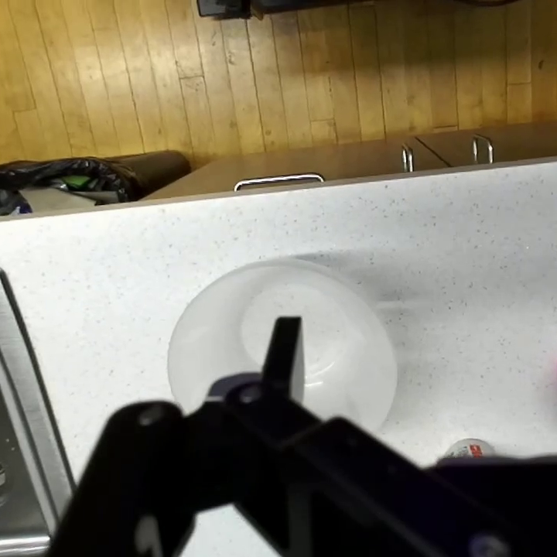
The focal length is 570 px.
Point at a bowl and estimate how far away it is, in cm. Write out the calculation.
Position in the image: (344, 363)
Opposite edges: (176, 325), (394, 353)
Apparent span = sqrt((394 - 176)^2 + (353 - 325)^2) = 220 px
Real span: about 20.6 cm
Depth = focal length * real span / apparent span = 570 * 20.6 / 220 = 53.4 cm
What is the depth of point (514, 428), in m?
0.61
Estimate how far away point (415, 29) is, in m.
1.28
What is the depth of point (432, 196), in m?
0.53
